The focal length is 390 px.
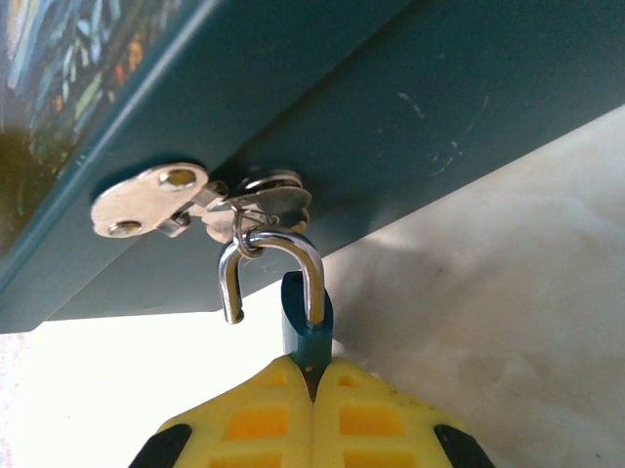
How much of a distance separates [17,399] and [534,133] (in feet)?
1.300

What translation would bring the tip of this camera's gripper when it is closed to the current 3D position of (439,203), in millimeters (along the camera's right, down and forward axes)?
(31, -44, 1)

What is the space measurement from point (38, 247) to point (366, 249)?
7.4 centimetres

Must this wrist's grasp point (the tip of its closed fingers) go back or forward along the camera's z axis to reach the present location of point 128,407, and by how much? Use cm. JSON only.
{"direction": "forward", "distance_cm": 9.3}

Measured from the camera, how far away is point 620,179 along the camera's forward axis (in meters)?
0.071

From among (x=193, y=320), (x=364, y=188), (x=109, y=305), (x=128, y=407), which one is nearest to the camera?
(x=364, y=188)

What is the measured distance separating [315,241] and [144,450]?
59mm

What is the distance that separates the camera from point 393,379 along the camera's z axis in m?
0.097

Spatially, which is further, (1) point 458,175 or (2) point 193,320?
(2) point 193,320

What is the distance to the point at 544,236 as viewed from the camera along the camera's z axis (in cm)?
7.8

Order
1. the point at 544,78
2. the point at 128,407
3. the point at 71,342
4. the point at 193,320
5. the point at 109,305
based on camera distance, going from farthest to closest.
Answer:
1. the point at 71,342
2. the point at 128,407
3. the point at 193,320
4. the point at 109,305
5. the point at 544,78

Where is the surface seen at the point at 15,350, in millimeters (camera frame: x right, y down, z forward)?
(-256, 97, 327)

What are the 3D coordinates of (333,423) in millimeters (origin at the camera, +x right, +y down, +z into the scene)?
(3, 31, 64)

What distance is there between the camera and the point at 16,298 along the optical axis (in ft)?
0.261

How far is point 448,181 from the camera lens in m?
0.086

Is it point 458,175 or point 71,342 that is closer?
point 458,175

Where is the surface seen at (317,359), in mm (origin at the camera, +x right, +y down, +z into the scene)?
(1, 27, 85)

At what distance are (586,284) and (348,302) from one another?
0.056 meters

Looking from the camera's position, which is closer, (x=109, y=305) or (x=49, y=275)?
(x=49, y=275)

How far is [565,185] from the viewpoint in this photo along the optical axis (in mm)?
77

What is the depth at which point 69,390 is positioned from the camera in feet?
0.779

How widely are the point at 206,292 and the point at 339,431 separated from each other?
0.072 m

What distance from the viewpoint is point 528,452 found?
7.6cm

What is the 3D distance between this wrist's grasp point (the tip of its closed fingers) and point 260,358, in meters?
0.041

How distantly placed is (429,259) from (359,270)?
2.0 centimetres

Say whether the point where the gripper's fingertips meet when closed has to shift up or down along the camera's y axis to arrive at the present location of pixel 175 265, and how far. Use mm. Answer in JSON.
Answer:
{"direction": "up", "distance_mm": 29}

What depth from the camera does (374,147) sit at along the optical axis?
6.5 centimetres
